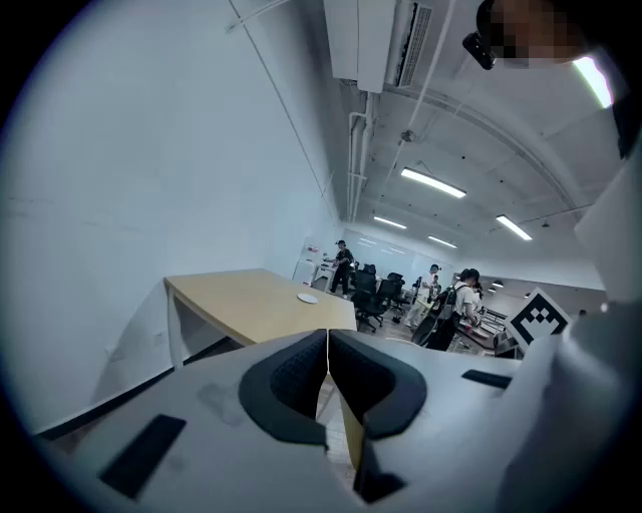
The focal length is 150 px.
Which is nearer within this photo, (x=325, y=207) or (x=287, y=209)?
(x=287, y=209)

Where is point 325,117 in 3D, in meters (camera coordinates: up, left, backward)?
(1.829, -0.041, -1.577)

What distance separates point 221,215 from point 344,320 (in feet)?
3.309

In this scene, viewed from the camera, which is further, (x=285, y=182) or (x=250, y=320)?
(x=285, y=182)

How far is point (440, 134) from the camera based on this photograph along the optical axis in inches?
61.71

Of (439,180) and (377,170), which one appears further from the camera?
(377,170)

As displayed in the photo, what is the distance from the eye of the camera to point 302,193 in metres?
1.818

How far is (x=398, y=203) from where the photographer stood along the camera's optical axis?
432.7cm

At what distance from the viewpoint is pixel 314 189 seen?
84.94 inches

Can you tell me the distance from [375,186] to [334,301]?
151.52 inches

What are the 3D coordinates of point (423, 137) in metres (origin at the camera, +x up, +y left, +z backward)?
(1.917, -1.632, -1.789)

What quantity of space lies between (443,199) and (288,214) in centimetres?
390.6

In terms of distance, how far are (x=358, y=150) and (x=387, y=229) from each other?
9.969ft

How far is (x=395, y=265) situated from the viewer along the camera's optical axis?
4389 millimetres

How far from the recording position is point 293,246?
7.017 feet

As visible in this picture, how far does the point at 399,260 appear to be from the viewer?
4379 millimetres

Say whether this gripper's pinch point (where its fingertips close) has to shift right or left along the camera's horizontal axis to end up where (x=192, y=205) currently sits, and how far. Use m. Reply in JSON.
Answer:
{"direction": "left", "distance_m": 0.665}

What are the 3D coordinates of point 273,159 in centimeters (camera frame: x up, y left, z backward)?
(78.5, 39.6, -107.3)

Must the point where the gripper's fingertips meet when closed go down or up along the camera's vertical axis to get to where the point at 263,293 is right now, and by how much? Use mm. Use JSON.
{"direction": "down", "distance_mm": 179}

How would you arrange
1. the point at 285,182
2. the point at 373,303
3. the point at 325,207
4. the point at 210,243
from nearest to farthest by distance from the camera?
the point at 210,243, the point at 285,182, the point at 373,303, the point at 325,207

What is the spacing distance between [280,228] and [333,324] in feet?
3.821

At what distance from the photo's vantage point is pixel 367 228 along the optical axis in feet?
14.982

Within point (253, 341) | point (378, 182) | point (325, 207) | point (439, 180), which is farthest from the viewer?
point (378, 182)

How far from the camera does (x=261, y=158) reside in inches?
37.17

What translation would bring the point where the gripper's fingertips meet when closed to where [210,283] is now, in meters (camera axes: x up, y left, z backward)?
(-0.098, 0.643, -0.627)

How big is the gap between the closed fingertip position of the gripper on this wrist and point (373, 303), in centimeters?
286.5

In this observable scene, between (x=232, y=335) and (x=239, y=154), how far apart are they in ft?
3.211
